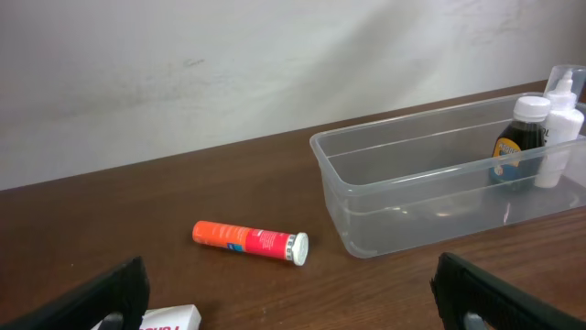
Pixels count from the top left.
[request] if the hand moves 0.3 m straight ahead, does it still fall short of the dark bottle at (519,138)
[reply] no
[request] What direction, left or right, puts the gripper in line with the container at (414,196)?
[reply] Right, no doubt.
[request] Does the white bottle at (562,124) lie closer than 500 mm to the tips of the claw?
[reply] yes
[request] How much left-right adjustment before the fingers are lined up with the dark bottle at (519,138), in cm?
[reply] 26.4 cm to the right, approximately.
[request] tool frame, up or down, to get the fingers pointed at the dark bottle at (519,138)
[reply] To aim directly at the dark bottle at (519,138), the end effector must shift, in its own frame, down.
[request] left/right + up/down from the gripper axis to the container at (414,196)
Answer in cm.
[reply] The alignment correction needed for the container at (414,196) in the tool frame is 11.1 cm to the right and 7.2 cm down.
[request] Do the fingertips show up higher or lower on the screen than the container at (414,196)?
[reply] In the picture, the fingertips appear lower than the container at (414,196).
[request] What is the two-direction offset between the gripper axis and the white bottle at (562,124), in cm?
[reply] Shift 29.6 cm to the right and 2.9 cm down.
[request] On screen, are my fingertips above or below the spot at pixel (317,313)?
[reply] The fingertips appear above the spot at pixel (317,313) in the picture.
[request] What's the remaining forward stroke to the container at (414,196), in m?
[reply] Approximately 0.160 m.
